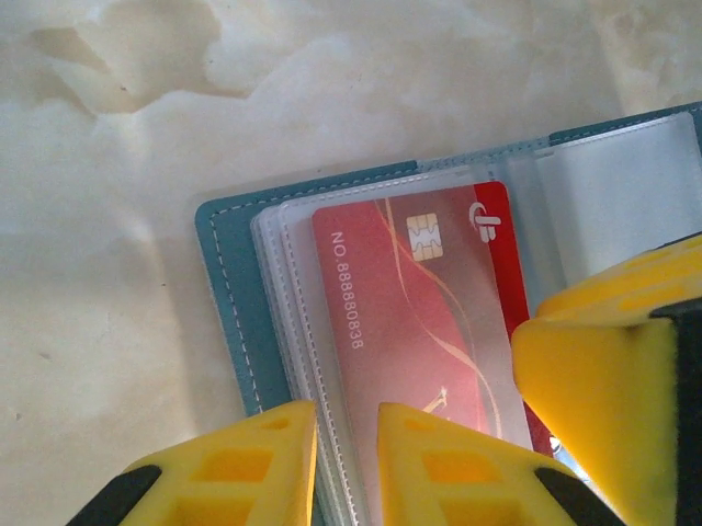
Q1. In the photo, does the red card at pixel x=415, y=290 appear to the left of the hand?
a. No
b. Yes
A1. a

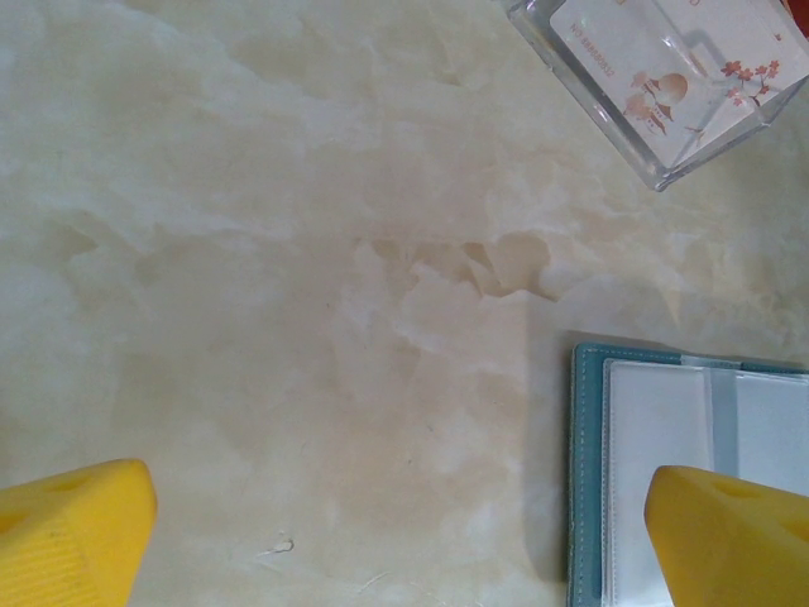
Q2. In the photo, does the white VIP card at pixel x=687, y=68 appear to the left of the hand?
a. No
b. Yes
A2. a

